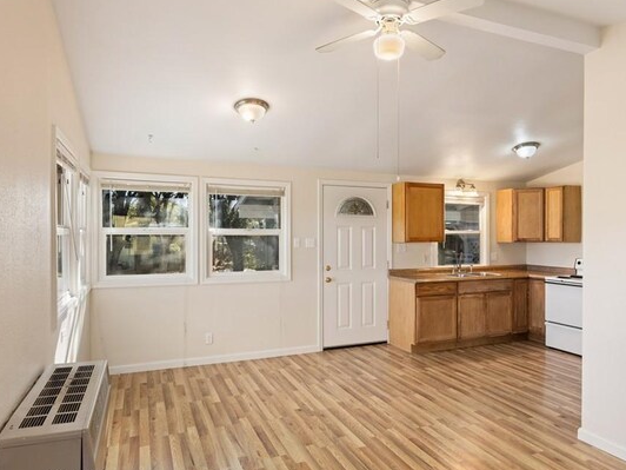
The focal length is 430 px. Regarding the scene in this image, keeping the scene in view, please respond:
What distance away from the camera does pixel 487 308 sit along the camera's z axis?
17.4 feet

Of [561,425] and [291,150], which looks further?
[291,150]

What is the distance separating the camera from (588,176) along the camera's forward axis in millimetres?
2693

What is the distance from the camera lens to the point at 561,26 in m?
2.47

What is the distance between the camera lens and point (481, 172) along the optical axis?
18.6 feet

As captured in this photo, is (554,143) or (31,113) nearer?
(31,113)

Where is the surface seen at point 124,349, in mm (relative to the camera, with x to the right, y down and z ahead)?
(-1894, 1150, 4385)

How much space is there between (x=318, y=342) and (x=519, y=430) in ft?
8.61

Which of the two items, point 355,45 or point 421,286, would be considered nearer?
point 355,45

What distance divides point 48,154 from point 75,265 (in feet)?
4.48

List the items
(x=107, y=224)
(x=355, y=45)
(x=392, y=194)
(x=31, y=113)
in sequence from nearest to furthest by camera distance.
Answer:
(x=31, y=113)
(x=355, y=45)
(x=107, y=224)
(x=392, y=194)

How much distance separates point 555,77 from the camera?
335 centimetres

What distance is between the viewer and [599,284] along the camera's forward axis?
2.65m

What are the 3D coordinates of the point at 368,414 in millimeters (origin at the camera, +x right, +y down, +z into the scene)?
(433, 1381, 3264)

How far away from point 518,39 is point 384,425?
2.76m

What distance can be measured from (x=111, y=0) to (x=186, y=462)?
2.66m

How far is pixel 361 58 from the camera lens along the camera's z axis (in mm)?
2993

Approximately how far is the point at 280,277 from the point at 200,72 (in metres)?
2.58

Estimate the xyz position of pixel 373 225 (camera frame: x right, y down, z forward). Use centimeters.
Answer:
(78, -12, 546)

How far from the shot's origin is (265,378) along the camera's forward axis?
4.14m

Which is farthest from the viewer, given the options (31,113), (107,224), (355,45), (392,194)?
(392,194)

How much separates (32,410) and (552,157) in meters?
5.63

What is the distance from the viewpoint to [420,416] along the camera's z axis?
10.5 ft
